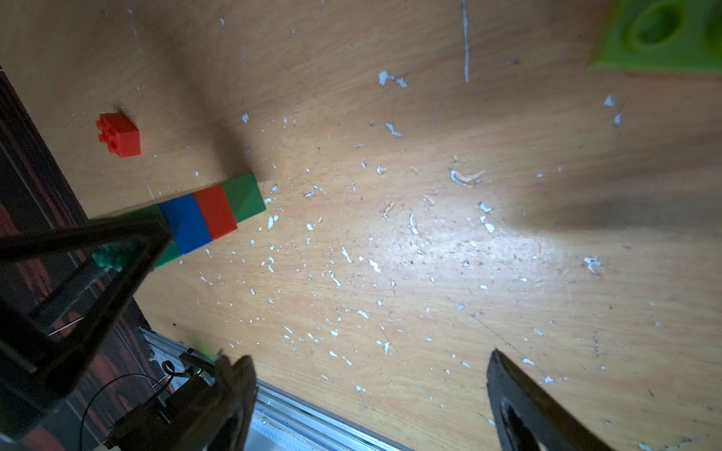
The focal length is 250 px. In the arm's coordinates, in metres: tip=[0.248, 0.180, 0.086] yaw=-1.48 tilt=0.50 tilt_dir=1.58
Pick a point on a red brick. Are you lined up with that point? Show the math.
Red brick: pixel (119, 134)
Going straight down, the gripper lands at: (428, 261)
Gap right in the image ≈ -0.333 m
Gap up in the image ≈ 0.053 m
Image right, in the arm's axes = (cos(yaw), sin(yaw)) = (cos(-1.48), sin(-1.48)) = (0.091, -0.996)
Image up, in the arm's axes = (-sin(yaw), cos(yaw)) = (0.996, 0.091)
Move = gap right × image right + gap up × image up = -0.333 × (0.091, -0.996) + 0.053 × (0.996, 0.091) = (0.022, 0.336) m
Target = tip + move = (0.248, 0.180) + (0.022, 0.336) = (0.270, 0.516) m
Distance to move = √(0.022² + 0.336²) = 0.337 m
Lined up (within 0.02 m)? 0.337 ≥ 0.02, so no
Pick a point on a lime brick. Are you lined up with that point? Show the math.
Lime brick: pixel (661, 34)
Going straight down, the gripper lands at: (428, 261)
Gap right in the image ≈ 0.057 m
Gap up in the image ≈ 0.099 m
Image right, in the arm's axes = (cos(yaw), sin(yaw)) = (cos(-1.48), sin(-1.48)) = (0.091, -0.996)
Image up, in the arm's axes = (-sin(yaw), cos(yaw)) = (0.996, 0.091)
Move = gap right × image right + gap up × image up = 0.057 × (0.091, -0.996) + 0.099 × (0.996, 0.091) = (0.104, -0.048) m
Target = tip + move = (0.248, 0.180) + (0.104, -0.048) = (0.352, 0.132) m
Distance to move = √(0.104² + (-0.048)²) = 0.115 m
Lined up (within 0.02 m)? 0.115 ≥ 0.02, so no
